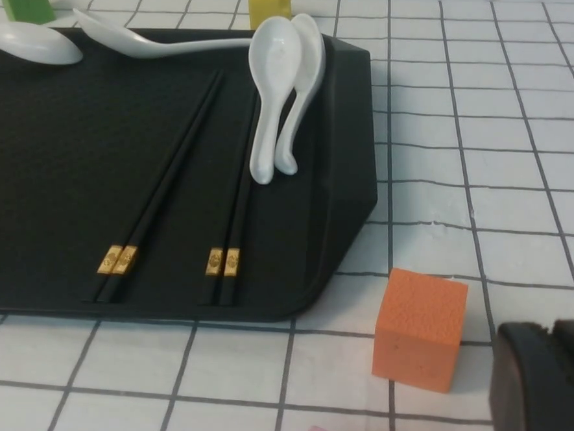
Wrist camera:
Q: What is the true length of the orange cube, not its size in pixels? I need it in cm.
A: The actual length of the orange cube is close to 4.6 cm.
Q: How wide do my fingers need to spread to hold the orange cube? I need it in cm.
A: For the orange cube, the width is 3.3 cm.
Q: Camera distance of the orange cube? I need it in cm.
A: From the look of it, the orange cube is 23.2 cm from the camera.
